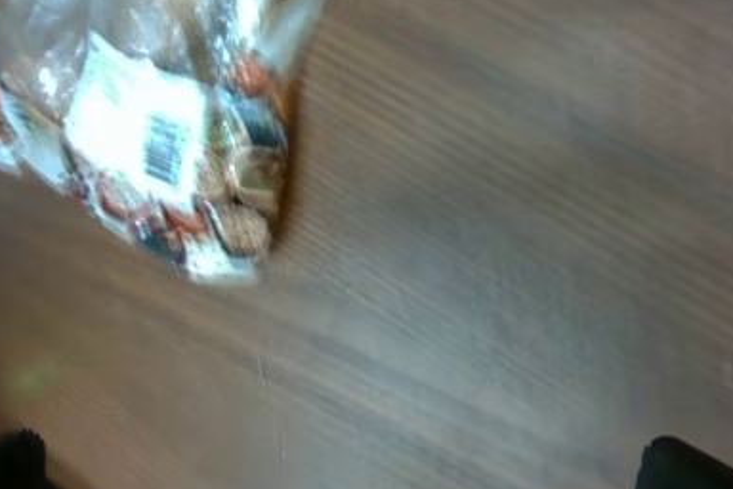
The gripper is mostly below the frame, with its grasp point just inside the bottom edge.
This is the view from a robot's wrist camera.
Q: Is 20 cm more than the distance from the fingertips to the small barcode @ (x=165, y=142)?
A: yes
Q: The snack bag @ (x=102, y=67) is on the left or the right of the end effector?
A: left
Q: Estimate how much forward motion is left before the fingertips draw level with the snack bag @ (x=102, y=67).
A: 12.3 cm
